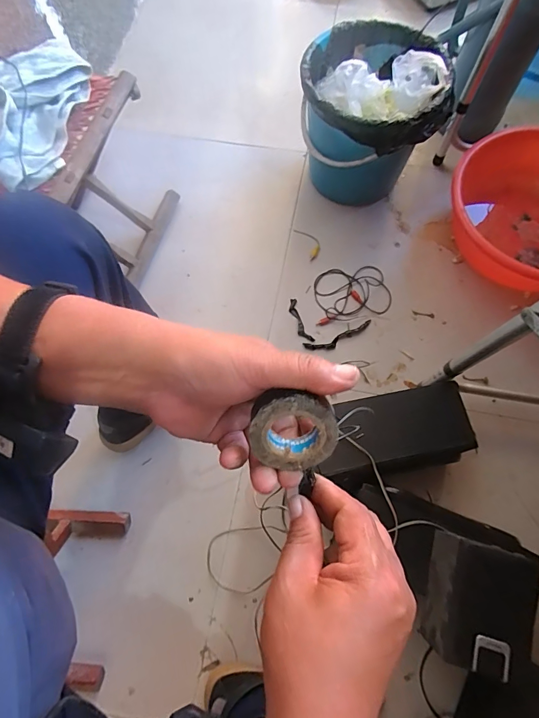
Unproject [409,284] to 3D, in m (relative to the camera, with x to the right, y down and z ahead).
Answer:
(0.302, -0.162, 0.837)

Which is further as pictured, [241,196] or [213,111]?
[213,111]

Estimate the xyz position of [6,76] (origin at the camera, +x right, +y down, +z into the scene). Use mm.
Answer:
(-411, -443, 606)

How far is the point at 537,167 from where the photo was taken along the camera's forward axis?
82.0 cm

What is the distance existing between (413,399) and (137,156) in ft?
2.680

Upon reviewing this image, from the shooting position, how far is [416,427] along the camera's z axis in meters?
0.634

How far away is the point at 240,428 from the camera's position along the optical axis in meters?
0.278

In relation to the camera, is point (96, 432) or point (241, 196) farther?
point (241, 196)

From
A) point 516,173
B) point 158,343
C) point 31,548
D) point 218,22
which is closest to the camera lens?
point 158,343

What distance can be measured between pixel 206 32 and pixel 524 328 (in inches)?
49.71

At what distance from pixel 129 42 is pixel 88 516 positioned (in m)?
1.250

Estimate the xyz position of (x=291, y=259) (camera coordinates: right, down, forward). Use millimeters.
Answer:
(49, -225, 878)

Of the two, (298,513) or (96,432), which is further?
(96,432)

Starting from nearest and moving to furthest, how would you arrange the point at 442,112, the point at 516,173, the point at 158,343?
the point at 158,343
the point at 442,112
the point at 516,173

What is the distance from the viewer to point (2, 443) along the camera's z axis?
0.254m

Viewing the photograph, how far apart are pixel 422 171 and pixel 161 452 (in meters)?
0.871

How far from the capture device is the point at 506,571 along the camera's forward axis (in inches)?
18.82

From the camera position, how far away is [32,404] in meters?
0.244

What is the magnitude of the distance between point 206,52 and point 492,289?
1.065 metres

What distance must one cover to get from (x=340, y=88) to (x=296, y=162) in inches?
7.98

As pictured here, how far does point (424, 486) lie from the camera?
0.696 m

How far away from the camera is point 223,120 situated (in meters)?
1.152

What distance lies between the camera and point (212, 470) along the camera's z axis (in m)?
0.742
